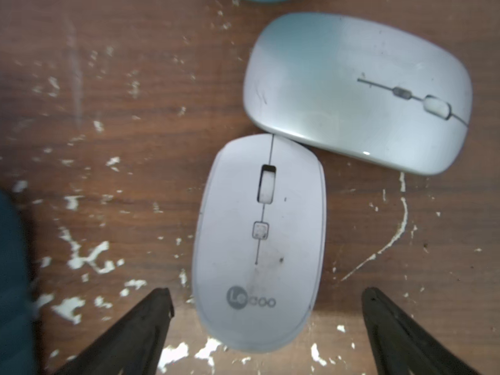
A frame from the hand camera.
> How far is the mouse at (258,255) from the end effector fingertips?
That's about 23 mm.
